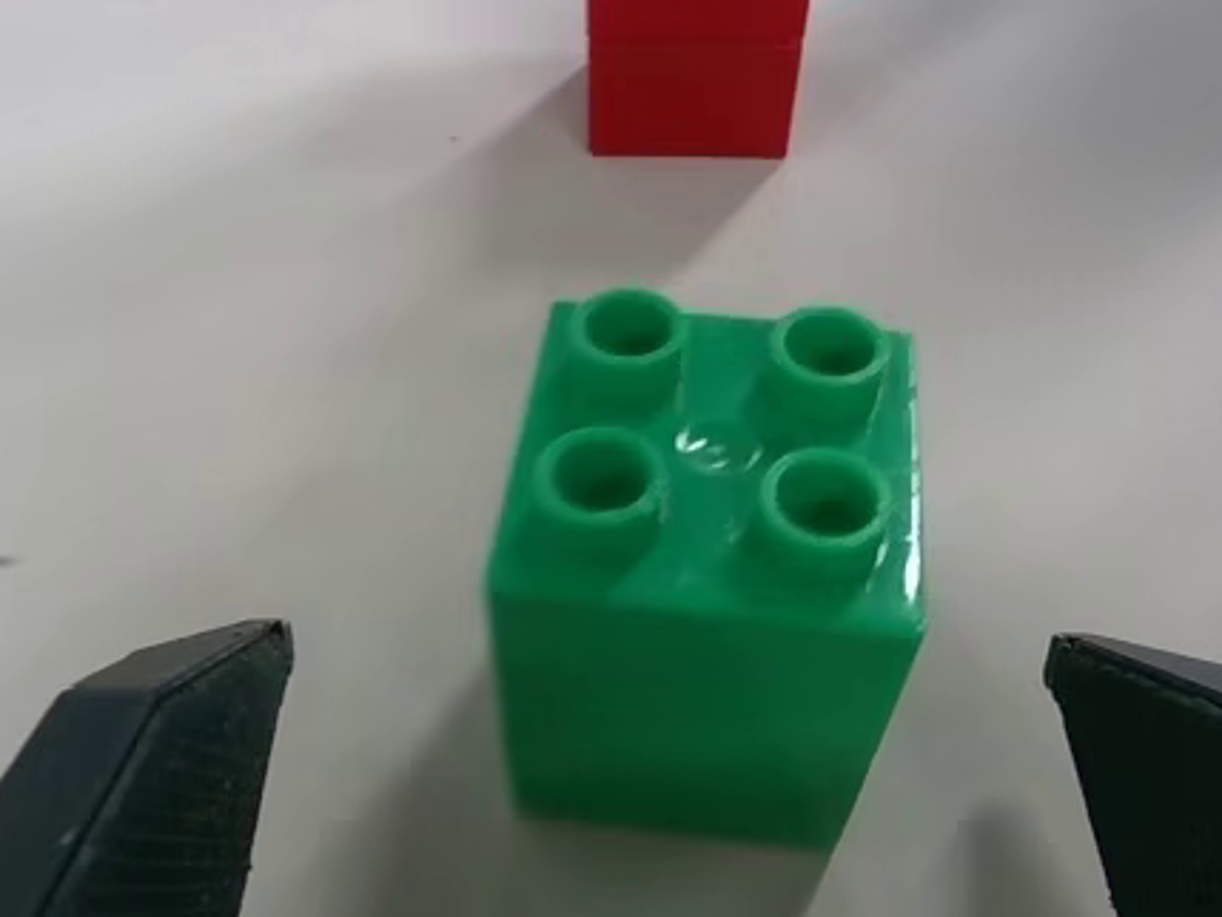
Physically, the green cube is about 4.6 centimetres in length.
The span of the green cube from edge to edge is 3.0 centimetres.
